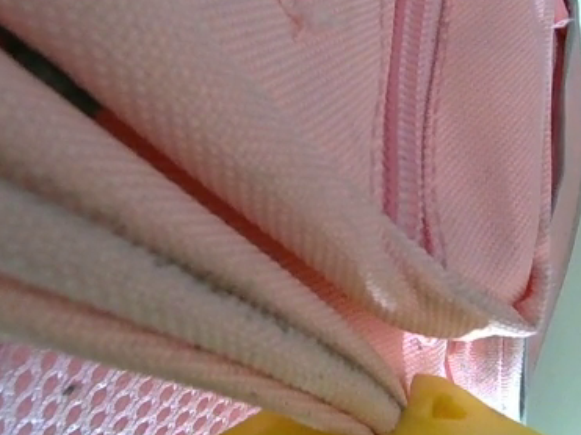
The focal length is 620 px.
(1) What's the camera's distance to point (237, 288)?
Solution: Roughly 7.0 cm.
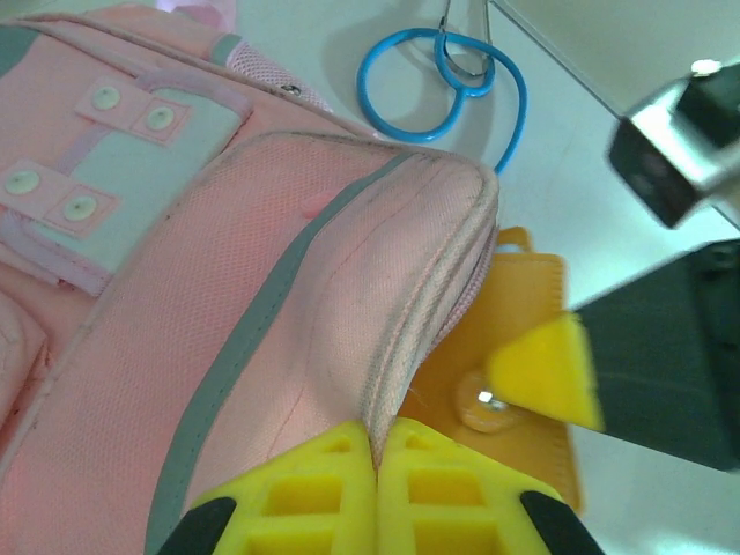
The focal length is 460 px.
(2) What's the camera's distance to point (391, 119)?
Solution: Roughly 40.4 cm.
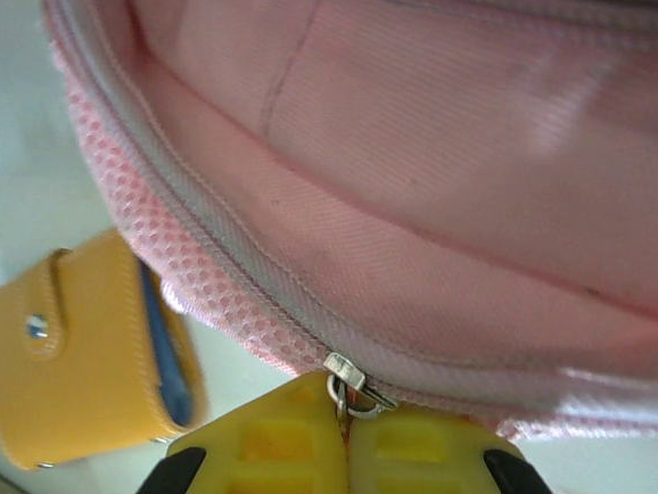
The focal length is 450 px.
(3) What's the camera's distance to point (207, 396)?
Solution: Roughly 16.6 cm.
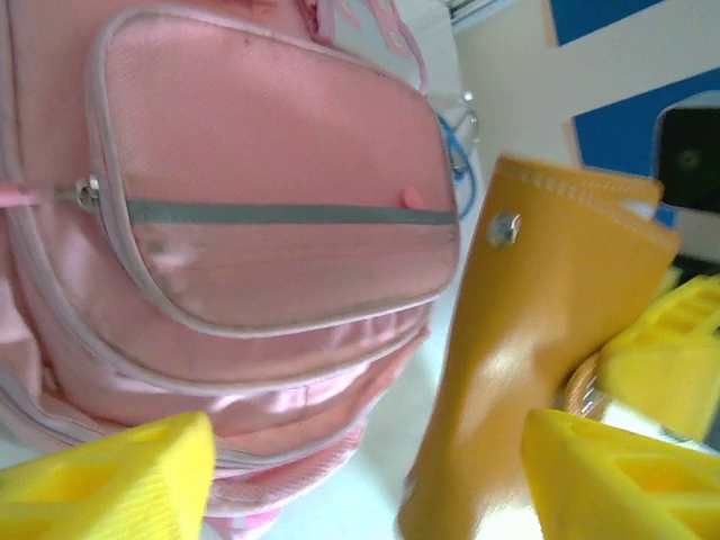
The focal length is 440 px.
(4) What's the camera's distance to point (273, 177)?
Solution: Roughly 21.2 cm.
